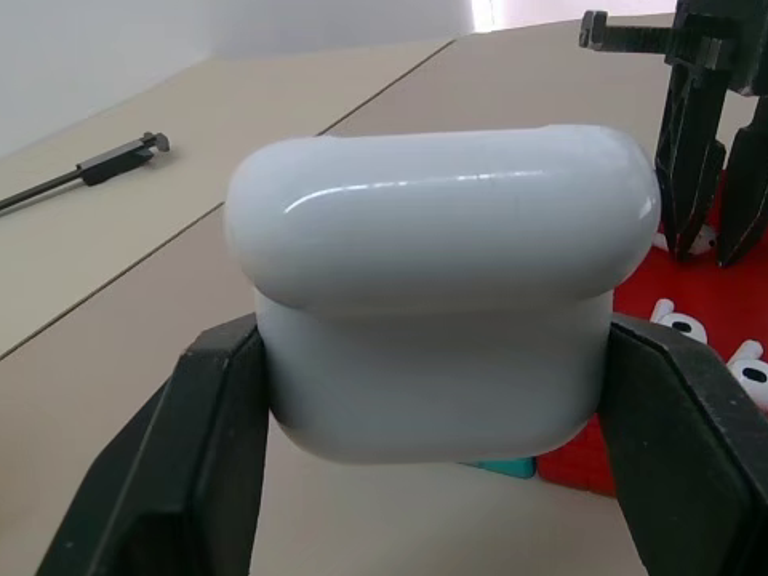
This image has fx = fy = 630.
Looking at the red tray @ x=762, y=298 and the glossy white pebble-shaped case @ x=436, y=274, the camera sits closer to the glossy white pebble-shaped case.
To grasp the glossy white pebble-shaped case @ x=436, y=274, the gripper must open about 46 millimetres.
